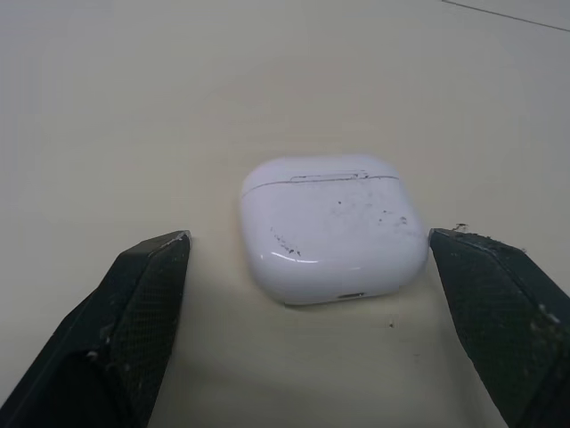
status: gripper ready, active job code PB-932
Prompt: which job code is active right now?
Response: the active job code is PB-932.

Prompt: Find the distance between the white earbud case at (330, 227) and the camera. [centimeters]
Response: around 9.1 centimeters

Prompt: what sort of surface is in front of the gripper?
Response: it's a plain, pale surface that looks off-white or cream.

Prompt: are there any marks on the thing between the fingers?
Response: small dark scuffs and specks

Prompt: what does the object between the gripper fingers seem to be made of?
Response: glossy hard plastic

